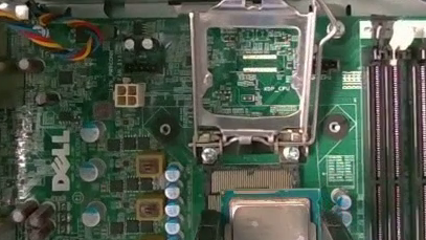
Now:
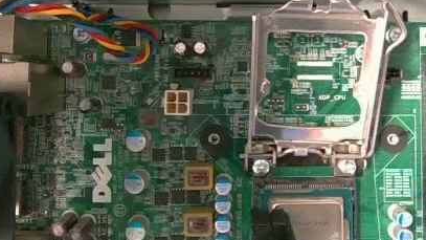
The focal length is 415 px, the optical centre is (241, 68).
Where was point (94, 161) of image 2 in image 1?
[53, 152]
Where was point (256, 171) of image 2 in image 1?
[206, 159]
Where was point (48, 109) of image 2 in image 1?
[9, 104]
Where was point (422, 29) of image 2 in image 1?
[362, 23]
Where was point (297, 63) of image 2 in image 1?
[243, 56]
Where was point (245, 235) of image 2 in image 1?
[196, 218]
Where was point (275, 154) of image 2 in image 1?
[221, 143]
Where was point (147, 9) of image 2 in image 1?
[102, 8]
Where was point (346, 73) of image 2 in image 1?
[290, 66]
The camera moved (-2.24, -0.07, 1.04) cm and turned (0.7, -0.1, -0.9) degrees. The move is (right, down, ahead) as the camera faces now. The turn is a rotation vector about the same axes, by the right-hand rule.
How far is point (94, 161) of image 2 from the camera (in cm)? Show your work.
Same point in image 1: (53, 152)
Lens distortion: small
Corrected for the turn = (53, 152) rotated by (-0.7, 0.1, 0.9) degrees = (52, 154)
Parallax in x = 52 - 94 = -42 px
Pixels from centre = 52 - 241 = -189 px
Depth = (focal length * move right - pixels from centre * move ahead) / parallax = (415 * (-2.24) - (-189) * 1.04) / (-42) = (-929.6 - (-196.56)) / (-42) = -733.04 / (-42) = 17.5 cm
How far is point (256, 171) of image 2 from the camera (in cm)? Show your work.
Same point in image 1: (206, 159)
Lens distortion: small
Corrected for the turn = (206, 159) rotated by (-0.7, 0.1, 0.9) degrees = (205, 164)
Parallax in x = 205 - 256 = -51 px
Pixels from centre = 205 - 241 = -36 px
Depth = (focal length * move right - pixels from centre * move ahead) / parallax = (415 * (-2.24) - (-36) * 1.04) / (-51) = (-929.6 - (-37.44)) / (-51) = -892.16 / (-51) = 17.5 cm
